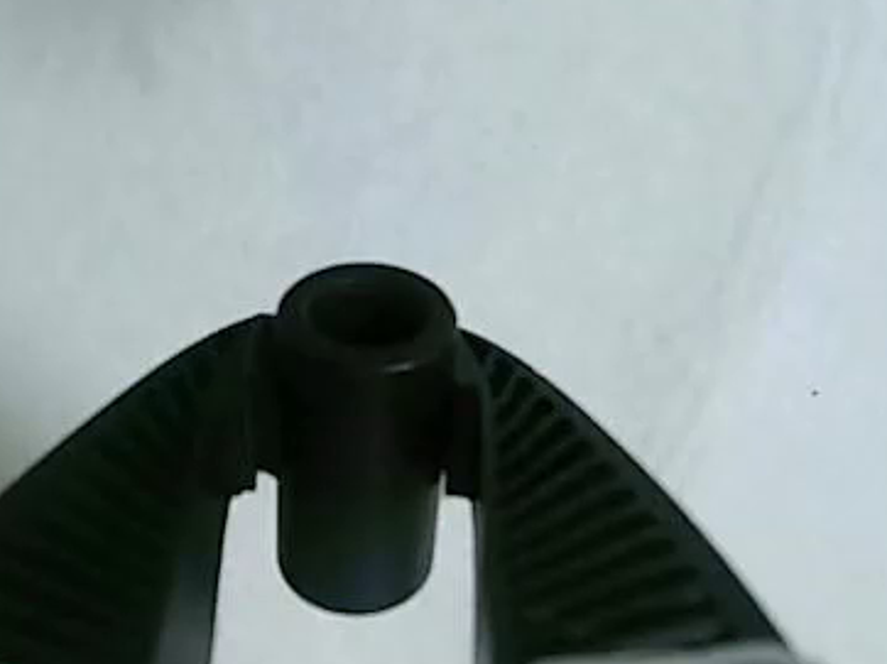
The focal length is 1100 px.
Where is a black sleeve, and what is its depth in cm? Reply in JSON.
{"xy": [361, 471], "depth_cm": 13.1}
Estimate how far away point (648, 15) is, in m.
0.220
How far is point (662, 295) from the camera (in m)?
0.229
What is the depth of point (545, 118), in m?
0.221
